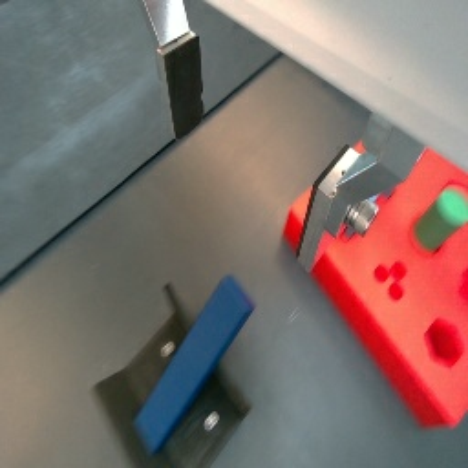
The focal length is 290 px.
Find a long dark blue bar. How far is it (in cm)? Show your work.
Pixel: (227, 309)
Edge pixels: (174, 354), (207, 375)
Apparent size = √((207 − 174)² + (375 − 354)²) = 39 px
Physical size ≈ 3.5 cm
Depth = focal length × physical size ÷ apparent size = 290 × 3.5 ÷ 39 = 26.0 cm
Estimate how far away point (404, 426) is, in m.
0.310
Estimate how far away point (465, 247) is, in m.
0.335
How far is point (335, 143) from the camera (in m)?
0.455
